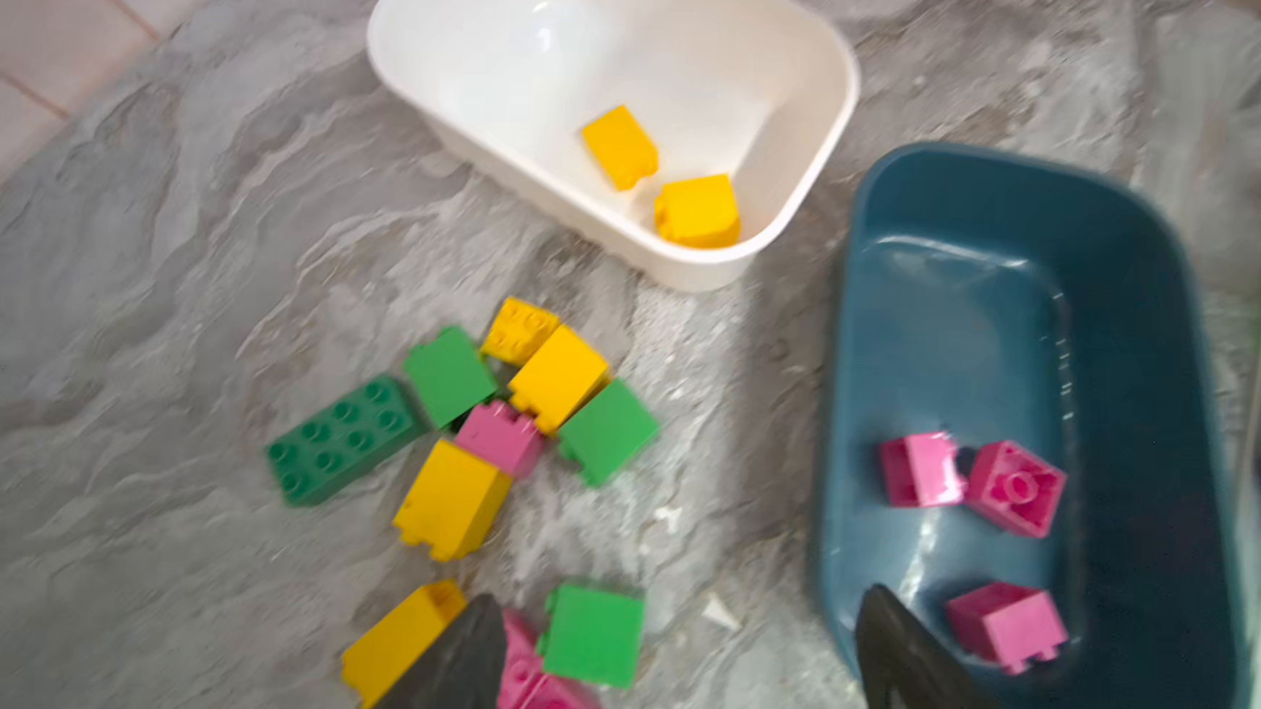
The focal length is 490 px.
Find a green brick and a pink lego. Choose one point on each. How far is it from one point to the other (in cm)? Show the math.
Green brick: pixel (369, 425), depth ≈ 24.1 cm
Pink lego: pixel (1005, 621), depth ≈ 21.2 cm
Gap in the image plane ≈ 30.6 cm
Depth gap = 24.1 - 21.2 = 2.9 cm
Straight-line distance = √(gap in the image plane² + depth gap²) = √(30.6² + 2.9²) = 30.7 cm
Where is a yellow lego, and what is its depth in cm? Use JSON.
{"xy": [378, 660], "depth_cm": 20.2}
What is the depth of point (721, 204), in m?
0.27
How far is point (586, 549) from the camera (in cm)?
24.6
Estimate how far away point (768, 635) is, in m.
0.24
